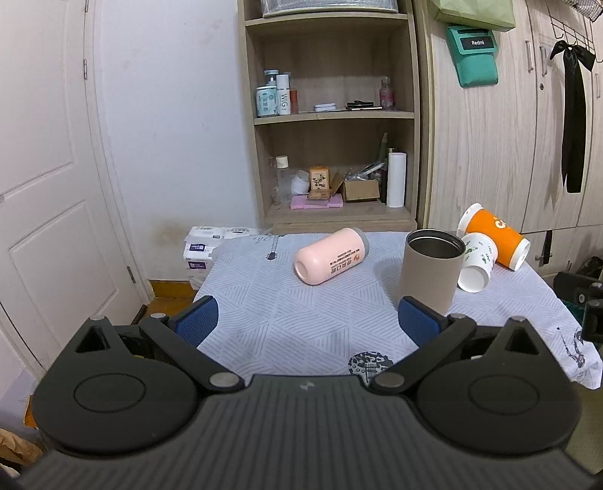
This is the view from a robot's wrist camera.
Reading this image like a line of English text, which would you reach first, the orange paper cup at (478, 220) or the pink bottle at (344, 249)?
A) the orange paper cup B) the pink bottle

B

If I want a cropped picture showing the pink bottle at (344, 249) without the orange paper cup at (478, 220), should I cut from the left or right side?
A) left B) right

B

